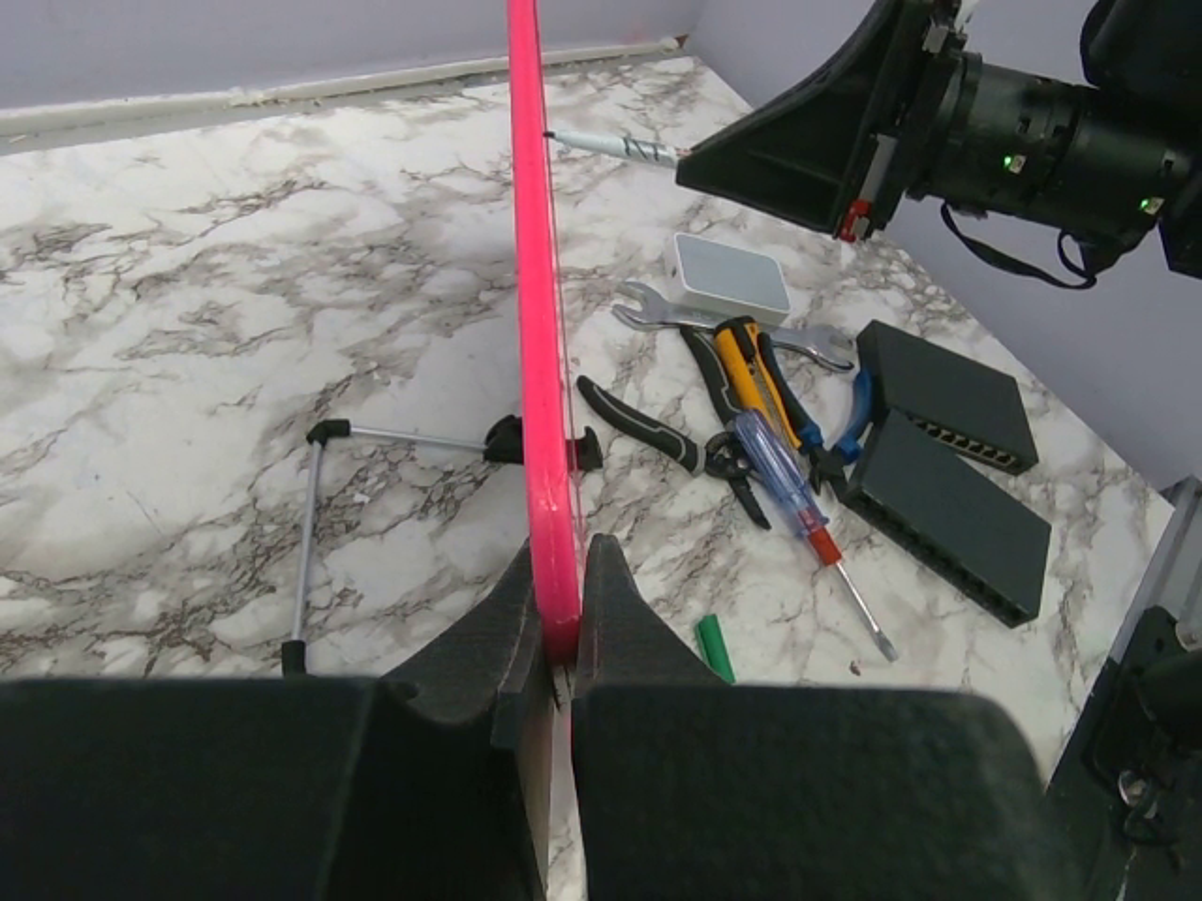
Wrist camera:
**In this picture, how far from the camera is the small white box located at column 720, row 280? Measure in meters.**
0.60 m.

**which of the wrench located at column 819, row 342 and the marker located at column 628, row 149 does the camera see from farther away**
The wrench.

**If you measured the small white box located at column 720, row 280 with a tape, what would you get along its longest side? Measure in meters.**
0.11 m.

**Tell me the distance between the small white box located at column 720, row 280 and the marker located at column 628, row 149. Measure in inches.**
10 in.

